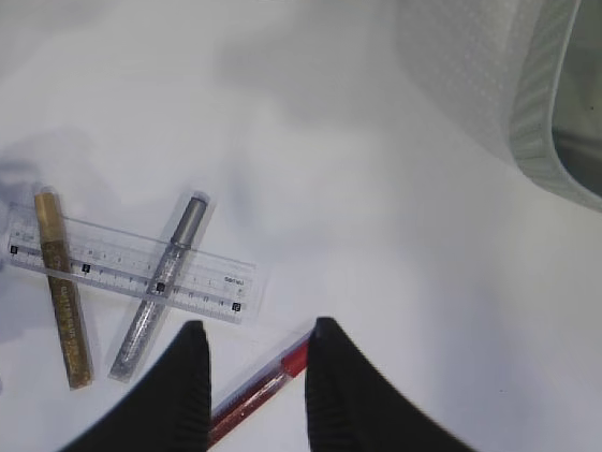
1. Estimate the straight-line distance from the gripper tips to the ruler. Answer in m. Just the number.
0.245
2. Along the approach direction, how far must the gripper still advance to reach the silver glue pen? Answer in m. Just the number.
0.187
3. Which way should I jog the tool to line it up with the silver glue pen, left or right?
left
